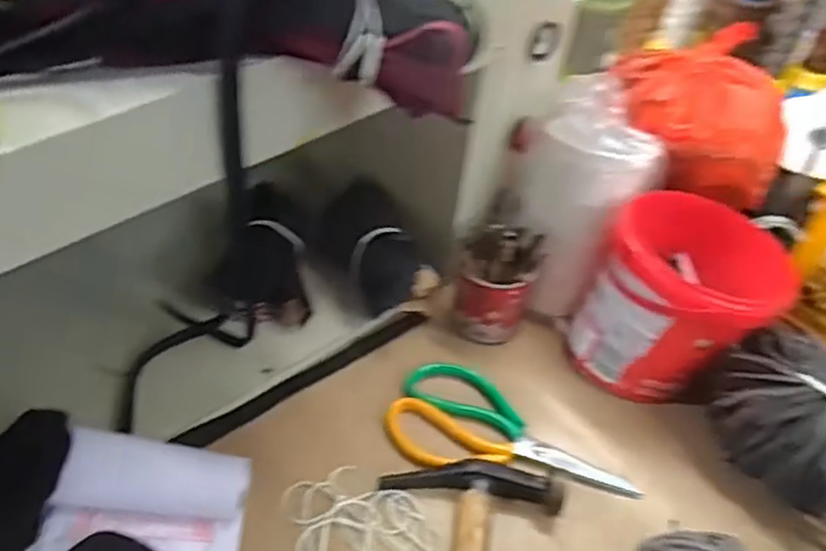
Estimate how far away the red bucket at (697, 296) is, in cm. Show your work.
Opposite edges: (717, 202), (635, 402)
True size across the view ≈ 18.0 cm
Size in pixels = √((717 − 635)² + (402 − 202)²) = 216 px
Focal length ≈ 680 px
Depth = focal length × true size ÷ size in pixels = 680 × 18.0 ÷ 216 = 56.7 cm
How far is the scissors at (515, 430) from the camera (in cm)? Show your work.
Opposite edges: (395, 448), (636, 488)
True size across the view ≈ 19.9 cm
Size in pixels = √((636 − 395)² + (488 − 448)²) = 244 px
Depth = focal length × true size ÷ size in pixels = 680 × 19.9 ÷ 244 = 55.5 cm
